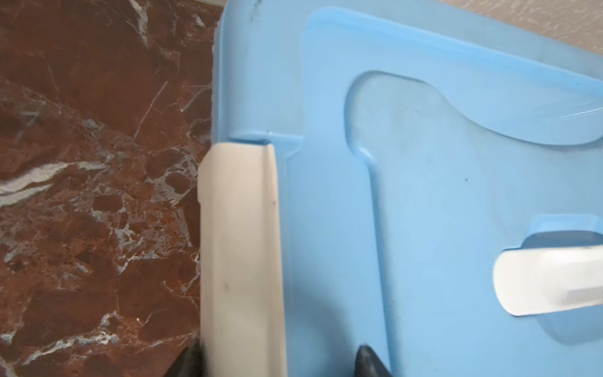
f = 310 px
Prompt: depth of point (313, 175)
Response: about 10.8cm

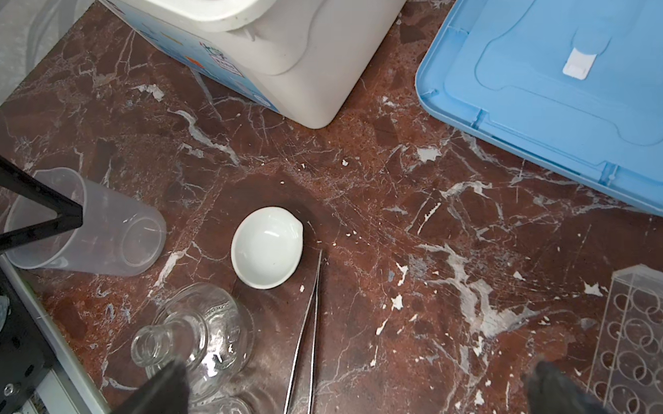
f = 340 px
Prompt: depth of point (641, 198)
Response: about 24.0cm

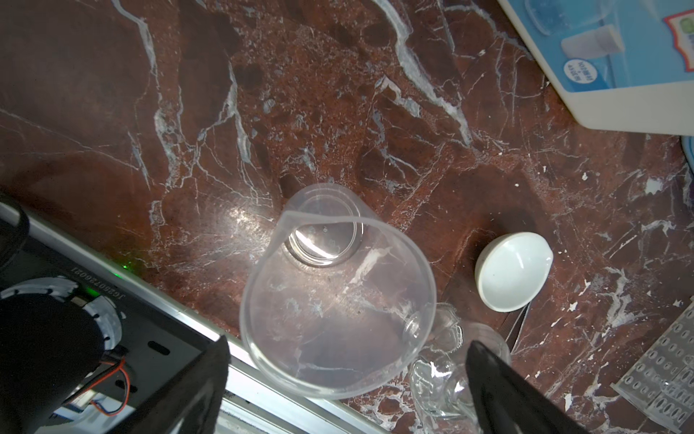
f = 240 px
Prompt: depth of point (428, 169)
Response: about 18.3cm

